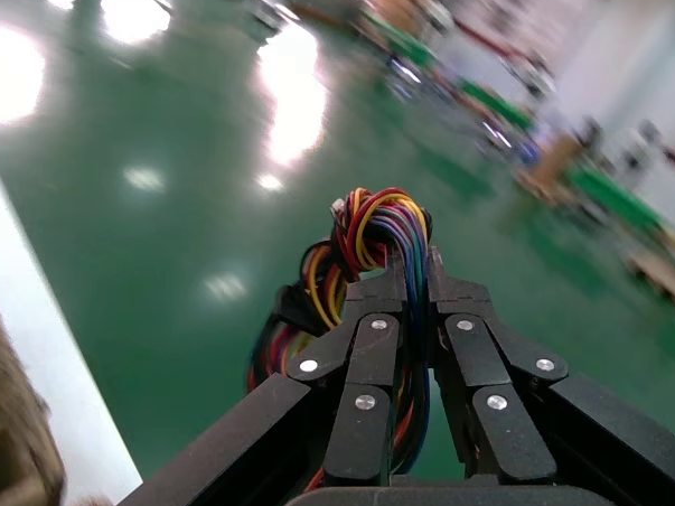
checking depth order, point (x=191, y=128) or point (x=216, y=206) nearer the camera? It looks like point (x=216, y=206) is nearer.
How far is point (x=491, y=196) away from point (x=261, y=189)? ~10.1 feet
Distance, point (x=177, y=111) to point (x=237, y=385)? Approximately 7.3 feet.
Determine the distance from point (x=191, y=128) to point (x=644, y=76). About 23.1 feet, straight-line.
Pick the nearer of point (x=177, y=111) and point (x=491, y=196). Point (x=177, y=111), I think.
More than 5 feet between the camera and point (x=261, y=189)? Yes
